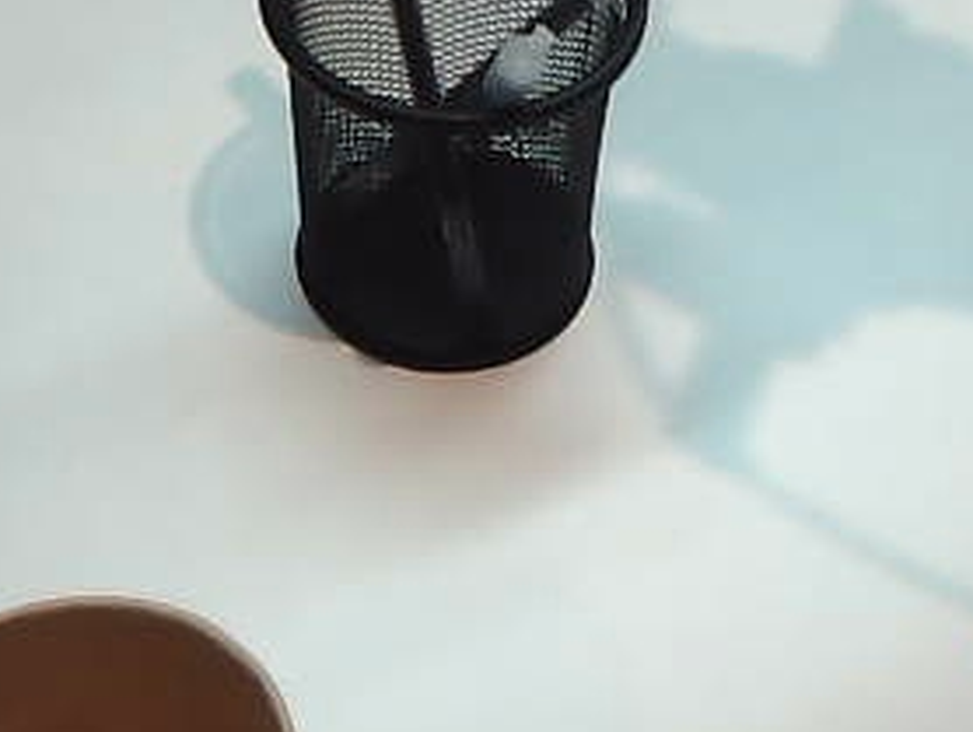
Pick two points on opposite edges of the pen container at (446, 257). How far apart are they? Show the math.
Physical size ≈ 7.2 cm
Edge pixels: (295, 119), (603, 119)
Size in pixels = 603 - 295 = 308 px
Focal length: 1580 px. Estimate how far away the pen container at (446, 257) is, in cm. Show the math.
Distance from the camera = focal length * physical size / size in pixels = 1580 * 7.2 / 308 = 36.9 cm
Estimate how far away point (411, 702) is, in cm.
36.6
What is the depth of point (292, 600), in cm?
38.0
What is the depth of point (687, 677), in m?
0.374
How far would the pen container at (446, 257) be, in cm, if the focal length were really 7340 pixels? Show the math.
Distance from the camera = focal length * physical size / size in pixels = 7340 * 7.2 / 308 = 171.6 cm
